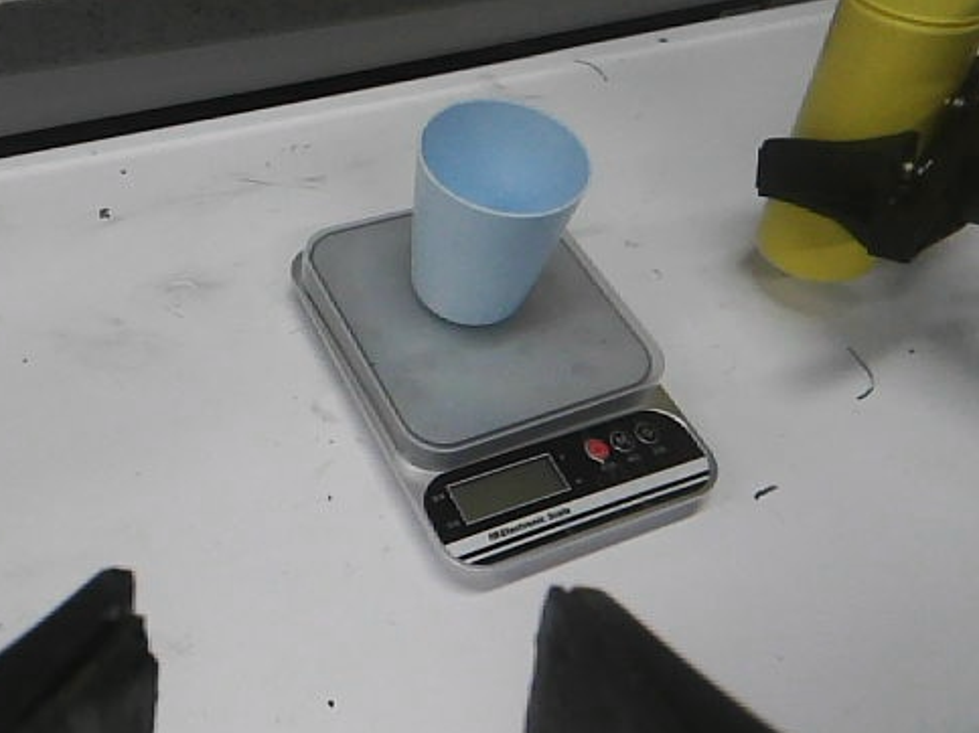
### The length of the cup at 499,169 is what?
It's 10.0 centimeters long.

### Distance of the cup at 499,169 from the lens?
Its depth is about 45.8 centimeters.

### How wide does the hand have to open to take the cup at 499,169?
That'd be about 6.8 centimeters.

### Please tell me the depth of the bottle at 905,37 as seen from the camera.
Looks like 45.0 centimeters.

